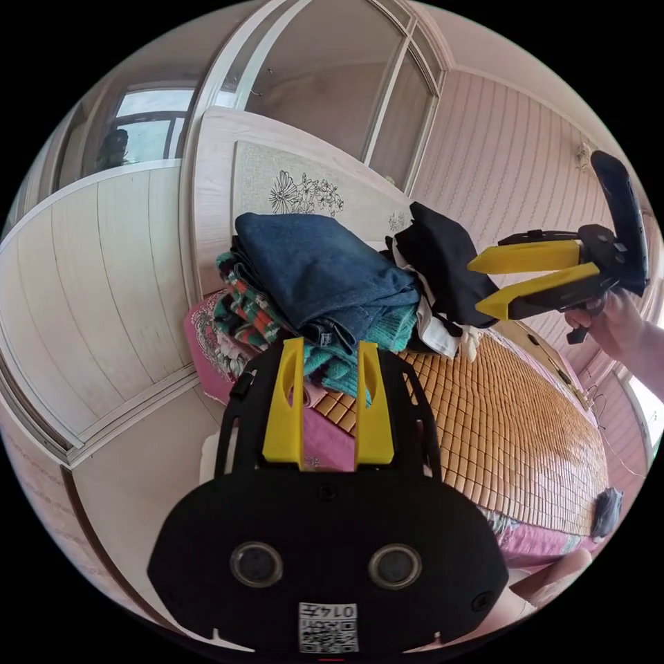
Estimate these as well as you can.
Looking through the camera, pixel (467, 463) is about 35.0 cm away.
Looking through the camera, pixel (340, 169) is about 87.5 cm away.
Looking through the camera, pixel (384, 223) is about 158.5 cm away.
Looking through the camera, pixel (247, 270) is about 31.8 cm away.
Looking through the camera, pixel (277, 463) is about 5.9 cm away.
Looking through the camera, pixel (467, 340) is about 53.4 cm away.
